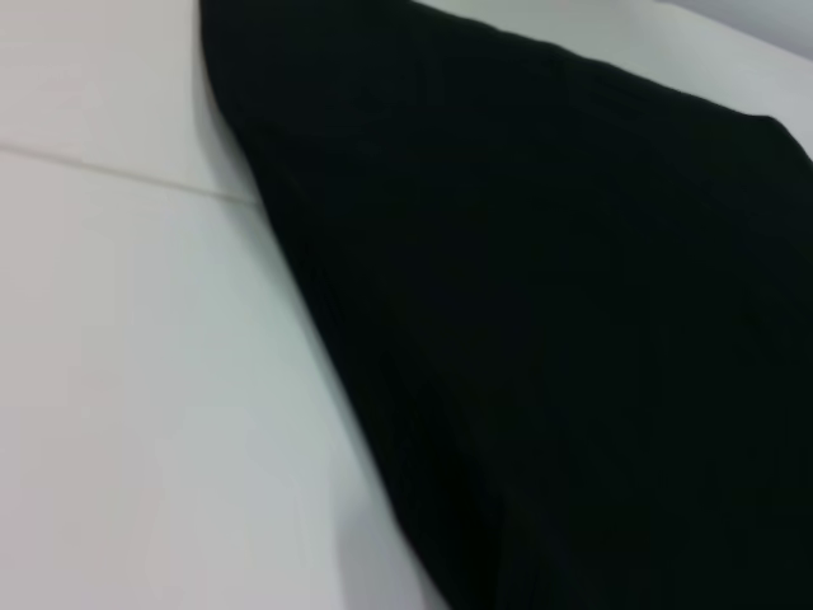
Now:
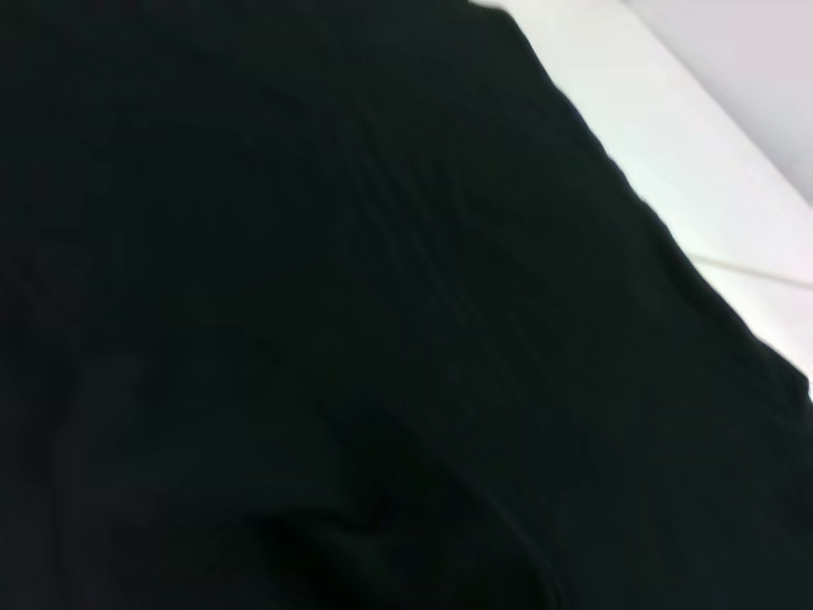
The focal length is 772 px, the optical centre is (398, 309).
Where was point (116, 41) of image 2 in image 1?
[472, 192]
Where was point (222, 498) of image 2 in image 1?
[626, 586]
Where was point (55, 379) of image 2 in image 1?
[489, 475]
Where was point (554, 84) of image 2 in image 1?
out of view
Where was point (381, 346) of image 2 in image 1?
[725, 457]
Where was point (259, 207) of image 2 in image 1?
[601, 329]
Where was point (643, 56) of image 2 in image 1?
out of view
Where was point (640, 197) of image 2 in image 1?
out of view
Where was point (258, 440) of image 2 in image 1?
[642, 538]
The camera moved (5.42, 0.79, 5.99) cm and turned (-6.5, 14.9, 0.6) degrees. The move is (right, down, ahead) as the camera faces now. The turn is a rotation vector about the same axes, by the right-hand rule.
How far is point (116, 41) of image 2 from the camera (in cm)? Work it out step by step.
Match in image 1: (472, 192)
Lens distortion: small
Corrected for the turn = (472, 192) rotated by (6.5, -14.9, -0.6) degrees = (267, 99)
Parallax in x = 267 - 116 = 151 px
Pixels from centre = 267 - 398 = -131 px
Depth = (focal length · move right - pixels from centre · move ahead) / parallax = (772 · 5.42 - (-131) · 5.99) / 151 = (4184.24 - (-784.69)) / 151 = 4968.93 / 151 = 32.9 cm
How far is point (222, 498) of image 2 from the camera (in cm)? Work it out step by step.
Match in image 1: (626, 586)
Lens distortion: small
Corrected for the turn = (626, 586) rotated by (6.5, -14.9, -0.6) degrees = (417, 480)
Parallax in x = 417 - 222 = 195 px
Pixels from centre = 417 - 398 = 19 px
Depth = (focal length · move right - pixels from centre · move ahead) / parallax = (772 · 5.42 - 19 · 5.99) / 195 = (4184.24 - 113.81) / 195 = 4070.43 / 195 = 20.9 cm
